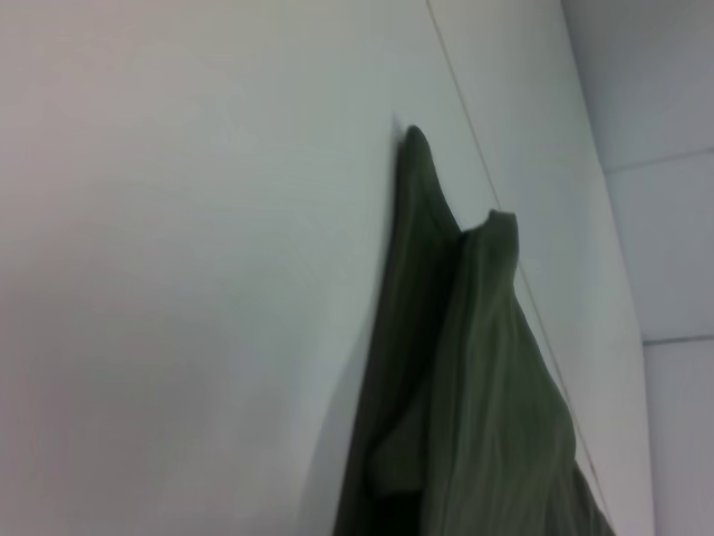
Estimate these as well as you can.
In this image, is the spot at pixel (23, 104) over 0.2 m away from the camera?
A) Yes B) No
B) No
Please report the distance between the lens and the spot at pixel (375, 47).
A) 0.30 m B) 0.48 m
A) 0.30 m
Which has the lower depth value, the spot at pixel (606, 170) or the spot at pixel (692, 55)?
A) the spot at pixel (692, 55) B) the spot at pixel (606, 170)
A) the spot at pixel (692, 55)
